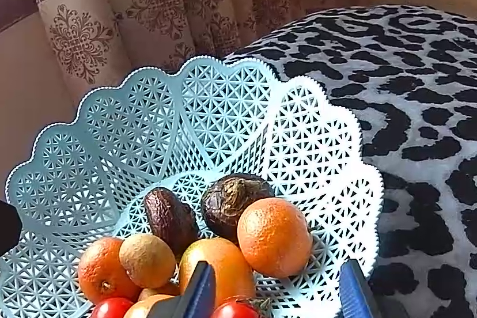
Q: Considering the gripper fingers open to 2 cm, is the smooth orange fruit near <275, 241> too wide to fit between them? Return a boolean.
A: True
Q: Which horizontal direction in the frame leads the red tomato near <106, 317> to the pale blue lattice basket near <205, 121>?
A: Right.
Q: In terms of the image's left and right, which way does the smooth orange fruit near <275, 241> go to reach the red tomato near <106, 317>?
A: Left.
